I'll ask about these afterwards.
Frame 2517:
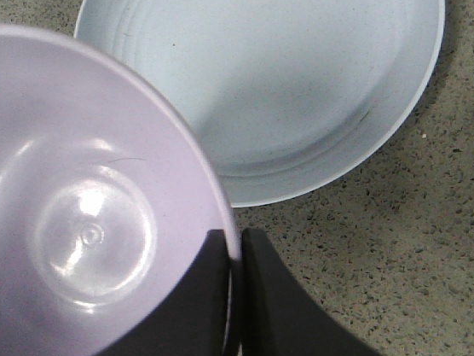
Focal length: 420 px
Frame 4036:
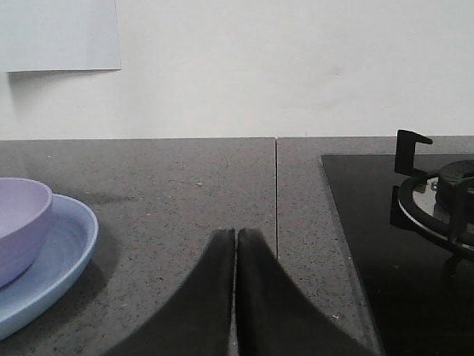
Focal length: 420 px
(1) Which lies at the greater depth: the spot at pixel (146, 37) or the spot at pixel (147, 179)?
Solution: the spot at pixel (146, 37)
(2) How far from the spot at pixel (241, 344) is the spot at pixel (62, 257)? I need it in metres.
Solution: approximately 0.280 metres
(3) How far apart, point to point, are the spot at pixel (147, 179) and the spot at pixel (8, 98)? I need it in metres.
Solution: approximately 0.337 metres
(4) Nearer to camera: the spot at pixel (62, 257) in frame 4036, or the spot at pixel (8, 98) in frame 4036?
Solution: the spot at pixel (62, 257) in frame 4036
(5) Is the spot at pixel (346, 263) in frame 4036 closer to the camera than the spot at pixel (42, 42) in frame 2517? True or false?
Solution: false
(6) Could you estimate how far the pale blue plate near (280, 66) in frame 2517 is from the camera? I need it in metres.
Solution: approximately 0.252 metres
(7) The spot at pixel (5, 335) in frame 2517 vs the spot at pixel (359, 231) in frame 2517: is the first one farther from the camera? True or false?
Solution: false
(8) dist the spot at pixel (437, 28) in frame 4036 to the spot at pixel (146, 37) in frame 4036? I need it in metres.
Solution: approximately 0.438 metres
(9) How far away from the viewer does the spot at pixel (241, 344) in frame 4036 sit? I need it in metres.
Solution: approximately 0.098 metres
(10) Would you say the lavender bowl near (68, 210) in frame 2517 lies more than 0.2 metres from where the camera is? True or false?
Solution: false
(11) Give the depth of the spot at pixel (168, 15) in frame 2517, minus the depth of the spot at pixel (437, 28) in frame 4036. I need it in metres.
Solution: -0.334 metres
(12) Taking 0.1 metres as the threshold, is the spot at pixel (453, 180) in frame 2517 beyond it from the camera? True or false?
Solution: true
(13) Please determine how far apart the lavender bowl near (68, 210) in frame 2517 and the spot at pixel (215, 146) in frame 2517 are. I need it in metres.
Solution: approximately 0.112 metres
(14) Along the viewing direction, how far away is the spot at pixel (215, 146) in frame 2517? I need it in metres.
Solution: approximately 0.251 metres
